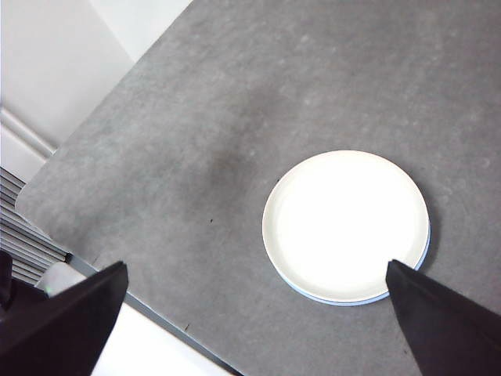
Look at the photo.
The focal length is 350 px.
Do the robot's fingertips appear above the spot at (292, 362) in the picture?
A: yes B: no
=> A
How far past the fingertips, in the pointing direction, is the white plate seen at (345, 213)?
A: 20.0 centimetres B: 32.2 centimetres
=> B
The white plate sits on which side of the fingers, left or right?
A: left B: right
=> B
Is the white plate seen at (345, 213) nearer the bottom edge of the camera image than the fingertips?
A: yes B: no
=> B
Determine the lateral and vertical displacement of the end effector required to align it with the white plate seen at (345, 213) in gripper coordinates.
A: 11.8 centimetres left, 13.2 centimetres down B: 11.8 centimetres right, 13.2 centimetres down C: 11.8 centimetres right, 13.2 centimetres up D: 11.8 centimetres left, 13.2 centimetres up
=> B
